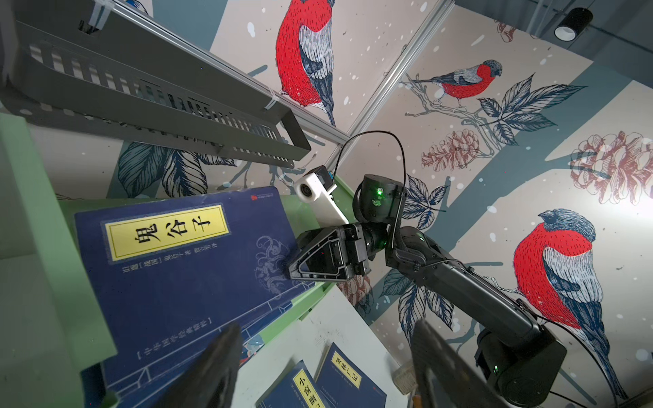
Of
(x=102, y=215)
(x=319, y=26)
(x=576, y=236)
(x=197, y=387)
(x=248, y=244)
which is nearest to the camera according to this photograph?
(x=197, y=387)

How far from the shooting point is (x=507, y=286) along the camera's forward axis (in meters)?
0.662

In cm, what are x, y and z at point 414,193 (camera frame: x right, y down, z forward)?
(30.7, -1.7, 78.6)

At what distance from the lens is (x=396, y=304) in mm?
827

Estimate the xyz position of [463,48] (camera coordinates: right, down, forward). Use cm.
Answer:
(42.9, -43.6, 71.2)

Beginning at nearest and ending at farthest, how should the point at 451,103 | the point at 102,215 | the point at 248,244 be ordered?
the point at 102,215 < the point at 248,244 < the point at 451,103

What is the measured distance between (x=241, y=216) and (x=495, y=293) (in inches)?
15.18

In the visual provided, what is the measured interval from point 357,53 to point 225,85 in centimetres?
41.9

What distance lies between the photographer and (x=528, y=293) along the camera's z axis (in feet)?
2.099

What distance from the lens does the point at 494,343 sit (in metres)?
0.379

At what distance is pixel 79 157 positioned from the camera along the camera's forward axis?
37.5 cm

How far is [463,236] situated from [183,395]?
0.806 meters

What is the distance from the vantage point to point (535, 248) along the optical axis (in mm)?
627

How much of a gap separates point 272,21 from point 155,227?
1.388 ft

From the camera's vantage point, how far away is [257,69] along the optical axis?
0.488m

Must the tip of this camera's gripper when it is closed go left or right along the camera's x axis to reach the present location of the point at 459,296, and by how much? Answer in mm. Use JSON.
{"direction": "right", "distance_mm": 204}

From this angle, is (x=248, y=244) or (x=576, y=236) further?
(x=576, y=236)

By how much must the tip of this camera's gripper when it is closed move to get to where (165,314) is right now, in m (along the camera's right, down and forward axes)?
(-0.123, 0.033, 0.084)

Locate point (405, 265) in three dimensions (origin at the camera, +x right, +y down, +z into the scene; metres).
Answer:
(0.119, 0.092, 0.341)

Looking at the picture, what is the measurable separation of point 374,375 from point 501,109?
80.8 centimetres

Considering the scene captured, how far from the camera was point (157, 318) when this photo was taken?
174 millimetres

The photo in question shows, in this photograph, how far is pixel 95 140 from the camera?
37.6 cm

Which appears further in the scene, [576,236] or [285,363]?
[576,236]

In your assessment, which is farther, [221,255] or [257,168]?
[257,168]

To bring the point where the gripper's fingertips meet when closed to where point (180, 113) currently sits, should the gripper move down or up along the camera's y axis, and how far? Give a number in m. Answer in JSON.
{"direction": "up", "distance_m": 0.141}

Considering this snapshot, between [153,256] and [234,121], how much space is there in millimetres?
303

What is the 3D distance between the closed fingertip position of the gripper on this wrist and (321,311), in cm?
69.5
